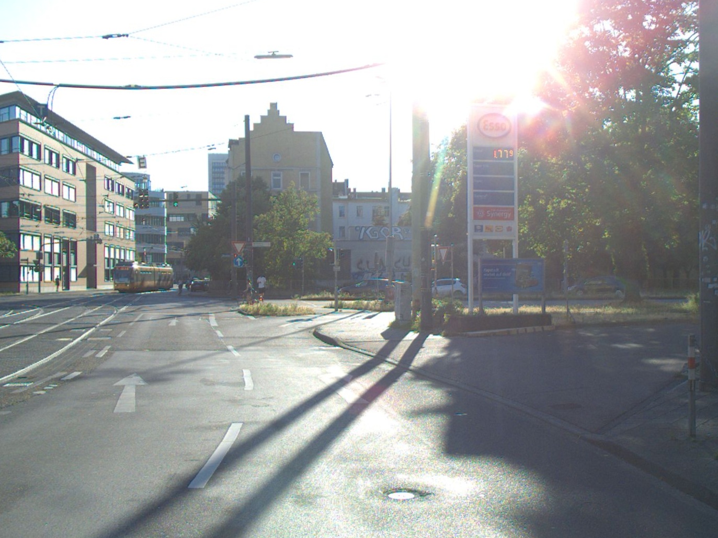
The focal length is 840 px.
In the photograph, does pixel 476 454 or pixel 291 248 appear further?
pixel 291 248

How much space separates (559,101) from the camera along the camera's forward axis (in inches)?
1565

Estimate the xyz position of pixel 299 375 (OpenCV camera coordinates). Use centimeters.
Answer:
(-103, 177, 1481)

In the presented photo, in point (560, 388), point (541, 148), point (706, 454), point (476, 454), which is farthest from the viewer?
point (541, 148)

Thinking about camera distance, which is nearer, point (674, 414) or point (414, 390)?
point (674, 414)

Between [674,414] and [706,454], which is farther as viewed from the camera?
[674,414]

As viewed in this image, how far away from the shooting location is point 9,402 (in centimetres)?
1155

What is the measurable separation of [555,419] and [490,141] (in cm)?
2058

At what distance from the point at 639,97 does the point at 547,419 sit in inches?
1191

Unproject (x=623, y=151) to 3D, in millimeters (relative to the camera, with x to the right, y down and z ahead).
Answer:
(10212, -4319, 32101)

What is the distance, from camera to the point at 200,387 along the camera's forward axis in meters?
13.1

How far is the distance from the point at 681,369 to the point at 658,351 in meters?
2.77

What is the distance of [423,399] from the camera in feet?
38.3

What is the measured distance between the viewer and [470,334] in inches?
831

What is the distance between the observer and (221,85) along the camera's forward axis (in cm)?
2353

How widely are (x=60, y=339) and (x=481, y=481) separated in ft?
66.8

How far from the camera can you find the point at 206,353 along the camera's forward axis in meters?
19.6

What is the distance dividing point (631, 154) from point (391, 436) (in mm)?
26004

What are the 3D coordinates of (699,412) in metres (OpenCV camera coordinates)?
(3.79, 1.53, 9.20)

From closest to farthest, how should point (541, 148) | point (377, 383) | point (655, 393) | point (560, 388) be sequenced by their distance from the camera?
point (655, 393)
point (560, 388)
point (377, 383)
point (541, 148)

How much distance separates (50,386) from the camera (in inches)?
521

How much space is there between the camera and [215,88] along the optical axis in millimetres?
23560

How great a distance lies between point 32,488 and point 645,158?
3388 centimetres
